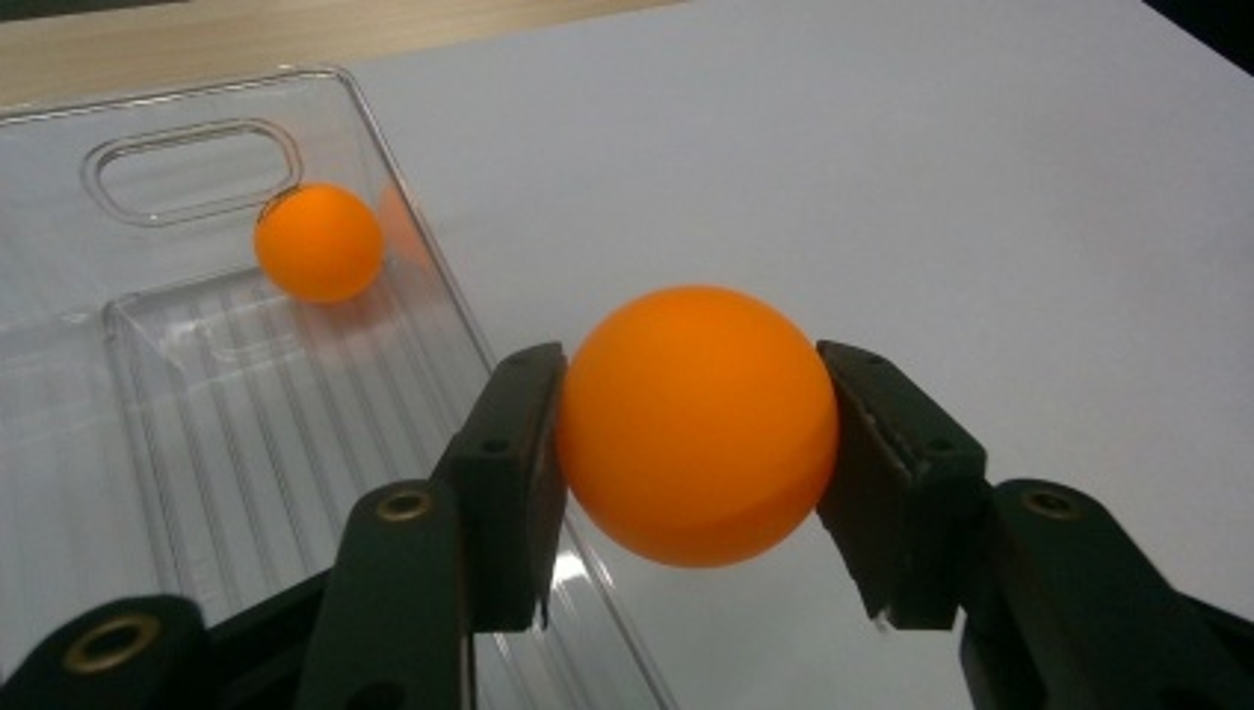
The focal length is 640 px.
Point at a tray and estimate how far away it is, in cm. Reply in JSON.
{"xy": [214, 406], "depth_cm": 20.6}
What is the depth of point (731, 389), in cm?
6.7
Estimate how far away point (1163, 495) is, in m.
0.253
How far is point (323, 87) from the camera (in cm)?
19.4
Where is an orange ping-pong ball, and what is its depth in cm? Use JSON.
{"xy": [320, 235], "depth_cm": 20.4}
